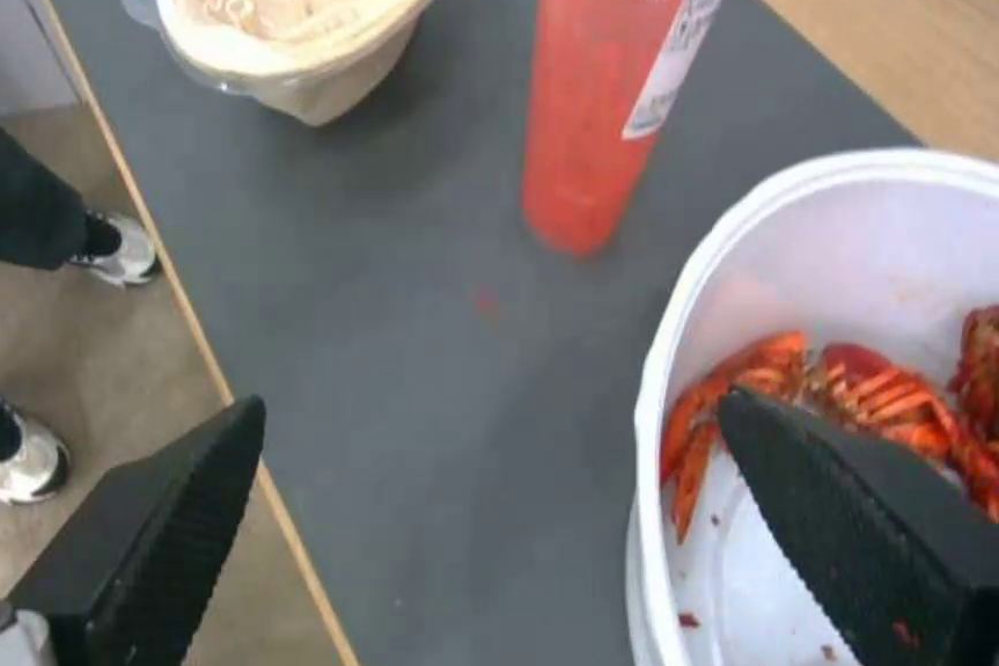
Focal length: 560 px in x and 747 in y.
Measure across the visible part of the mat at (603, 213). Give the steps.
Real size ≈ 40.4 cm
Edge pixels: (233, 386), (862, 94)
Size in the image = √((862 − 233)² + (386 − 94)²) = 693 px
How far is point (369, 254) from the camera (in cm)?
30.5
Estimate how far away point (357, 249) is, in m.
0.306
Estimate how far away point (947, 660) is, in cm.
7.2
